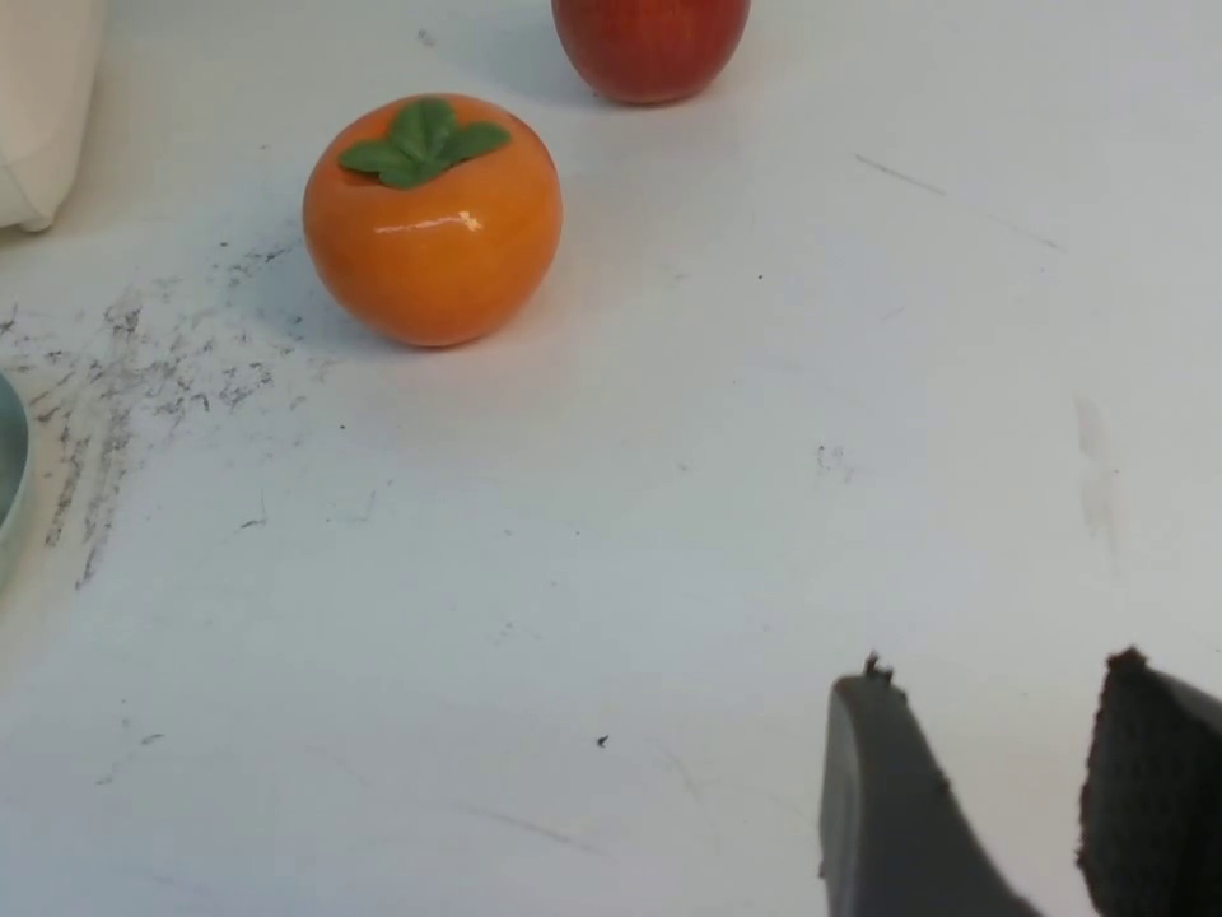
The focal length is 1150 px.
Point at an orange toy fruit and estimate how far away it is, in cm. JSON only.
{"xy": [432, 192], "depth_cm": 34.3}
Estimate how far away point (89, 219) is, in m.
0.484
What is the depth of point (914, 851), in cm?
8.4
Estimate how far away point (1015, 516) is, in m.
0.296
